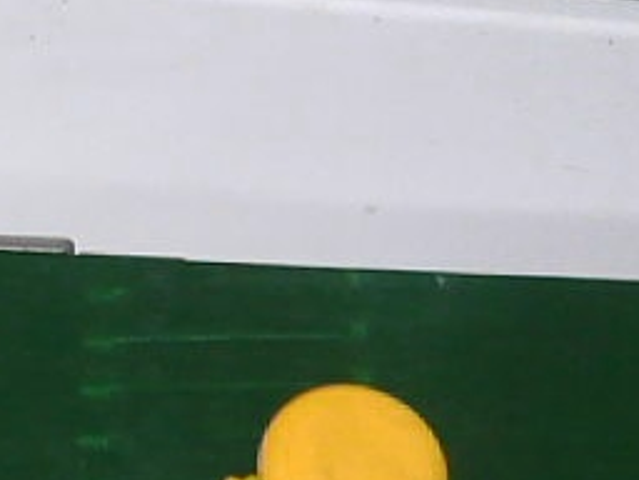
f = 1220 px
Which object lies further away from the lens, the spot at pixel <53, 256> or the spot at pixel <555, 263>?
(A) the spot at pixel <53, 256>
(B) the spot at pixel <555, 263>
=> B
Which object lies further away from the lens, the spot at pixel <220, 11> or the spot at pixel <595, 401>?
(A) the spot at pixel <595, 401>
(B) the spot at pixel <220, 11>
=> B
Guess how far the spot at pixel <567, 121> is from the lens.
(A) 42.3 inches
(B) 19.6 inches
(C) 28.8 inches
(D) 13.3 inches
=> B
